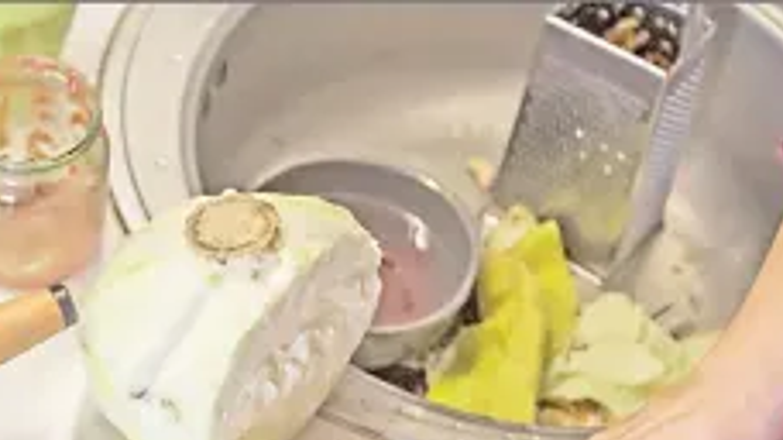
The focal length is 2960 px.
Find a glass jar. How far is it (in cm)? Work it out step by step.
Location: (25, 173)
Edges: (22, 287), (29, 56)
Size in the image = sqrt((29 - 22)**2 + (287 - 56)**2) = 231 px
True size ~ 14.1 cm
Depth = focal length * true size / size in the image = 2960 * 14.1 / 231 = 180.7 cm
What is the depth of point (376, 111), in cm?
216.9
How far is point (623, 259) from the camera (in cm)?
205.0
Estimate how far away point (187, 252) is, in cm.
163.9
